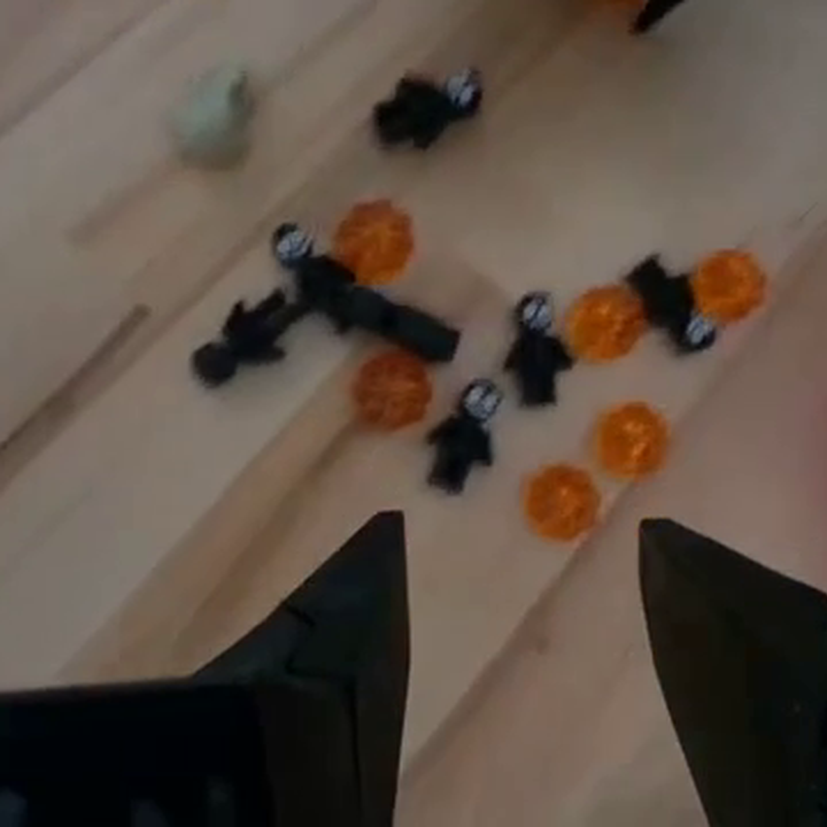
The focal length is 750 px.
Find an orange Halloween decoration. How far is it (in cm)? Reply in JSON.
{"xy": [373, 251], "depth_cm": 22.3}
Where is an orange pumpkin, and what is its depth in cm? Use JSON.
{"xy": [391, 382], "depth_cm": 22.0}
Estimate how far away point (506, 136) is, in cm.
24.2
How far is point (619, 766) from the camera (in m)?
0.232
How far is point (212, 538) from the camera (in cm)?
21.2
